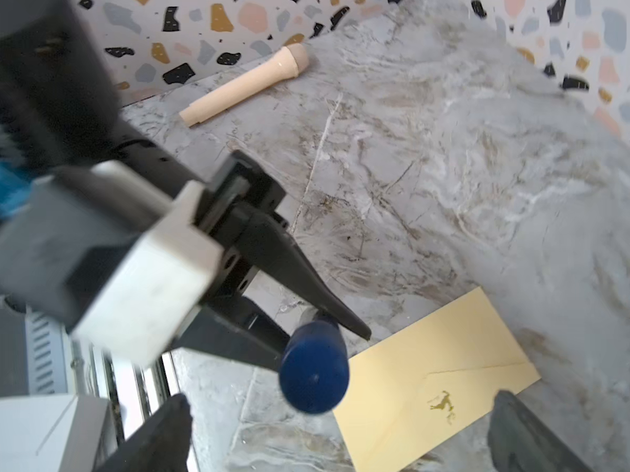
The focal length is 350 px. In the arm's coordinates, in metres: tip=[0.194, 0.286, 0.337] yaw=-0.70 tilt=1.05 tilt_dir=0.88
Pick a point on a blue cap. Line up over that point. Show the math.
Blue cap: pixel (315, 357)
Spot straight below the gripper: (338, 420)
Error right in the picture ~ -0.008 m
Error up in the picture ~ 0.017 m
Picture right, in the arm's axes = (cos(yaw), sin(yaw)) = (cos(-0.70), sin(-0.70)) = (0.765, -0.644)
Picture up, in the arm's axes = (-sin(yaw), cos(yaw)) = (0.644, 0.765)
Move = error right * picture right + error up * picture up = -0.008 * (0.765, -0.644) + 0.017 * (0.644, 0.765) = (0.005, 0.018) m
Target = tip + move = (0.194, 0.286) + (0.005, 0.018) = (0.199, 0.304) m
Length of the move = sqrt(0.005**2 + 0.018**2) = 0.019 m
Lined up before the move (within 0.02 m)? 0.019 < 0.02, so yes
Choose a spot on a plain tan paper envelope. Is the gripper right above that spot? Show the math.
Plain tan paper envelope: pixel (427, 379)
Spot straight below the gripper: (338, 420)
Error right in the picture ~ 0.094 m
Error up in the picture ~ 0.058 m
Picture right, in the arm's axes = (cos(yaw), sin(yaw)) = (cos(-0.70), sin(-0.70)) = (0.765, -0.644)
Picture up, in the arm's axes = (-sin(yaw), cos(yaw)) = (0.644, 0.765)
Move = error right * picture right + error up * picture up = 0.094 * (0.765, -0.644) + 0.058 * (0.644, 0.765) = (0.109, -0.016) m
Target = tip + move = (0.194, 0.286) + (0.109, -0.016) = (0.303, 0.270) m
Length of the move = sqrt(0.109**2 + (-0.016)**2) = 0.110 m
Lined up (within 0.02 m)? 0.110 >= 0.02, so no
